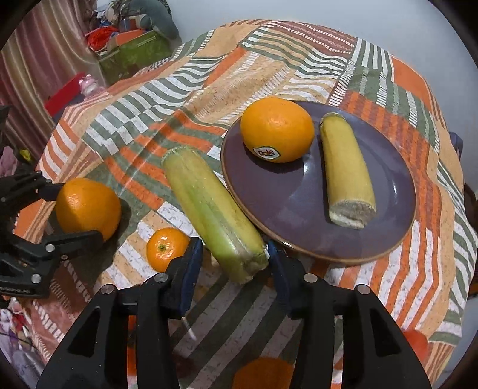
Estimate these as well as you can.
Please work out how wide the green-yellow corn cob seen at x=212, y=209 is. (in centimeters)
The physical width of the green-yellow corn cob seen at x=212, y=209 comes out to 3 cm.
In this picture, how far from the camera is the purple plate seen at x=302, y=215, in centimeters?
The distance between the lens and the purple plate seen at x=302, y=215 is 12 cm.
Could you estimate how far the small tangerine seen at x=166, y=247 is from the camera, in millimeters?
The distance from the camera to the small tangerine seen at x=166, y=247 is 110 mm.
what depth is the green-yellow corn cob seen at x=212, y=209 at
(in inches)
Seen from the camera, the green-yellow corn cob seen at x=212, y=209 lies at a depth of 4 in.
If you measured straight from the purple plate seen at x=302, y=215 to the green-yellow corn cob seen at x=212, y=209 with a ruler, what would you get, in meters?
The 3D distance between the purple plate seen at x=302, y=215 and the green-yellow corn cob seen at x=212, y=209 comes to 0.06 m.
